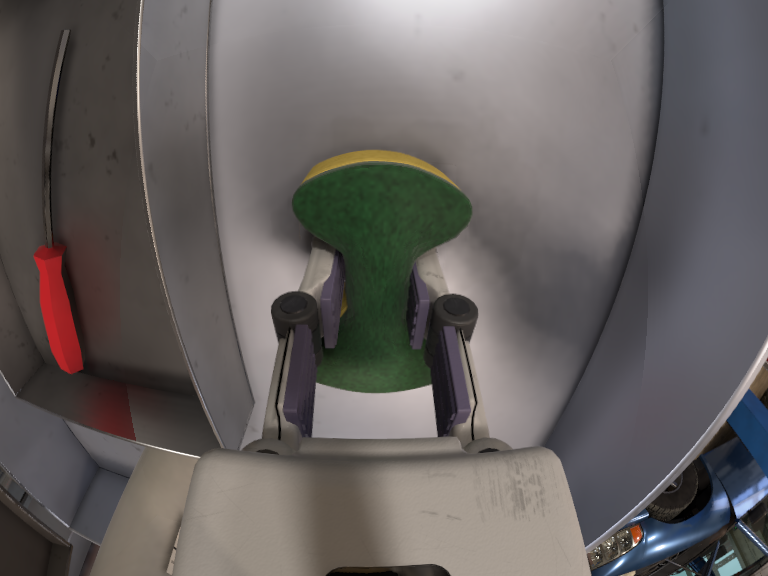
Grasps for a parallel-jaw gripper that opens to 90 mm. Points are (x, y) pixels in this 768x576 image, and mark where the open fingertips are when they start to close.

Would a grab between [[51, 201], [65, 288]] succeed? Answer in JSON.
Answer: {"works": false, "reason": "too_narrow"}

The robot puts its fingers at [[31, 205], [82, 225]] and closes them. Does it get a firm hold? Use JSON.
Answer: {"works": true}

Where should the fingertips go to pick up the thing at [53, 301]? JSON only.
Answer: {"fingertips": [[38, 244], [79, 261]]}

